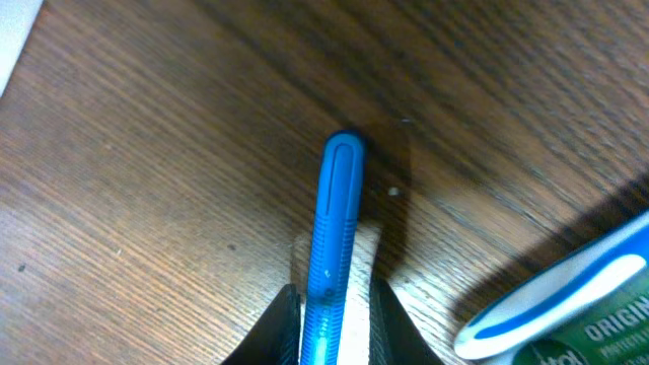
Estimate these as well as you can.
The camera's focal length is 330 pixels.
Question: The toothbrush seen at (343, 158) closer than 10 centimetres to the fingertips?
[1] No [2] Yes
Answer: 2

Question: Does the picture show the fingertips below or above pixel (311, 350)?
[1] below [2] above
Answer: 2

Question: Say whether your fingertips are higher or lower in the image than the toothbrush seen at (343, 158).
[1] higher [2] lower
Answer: 2

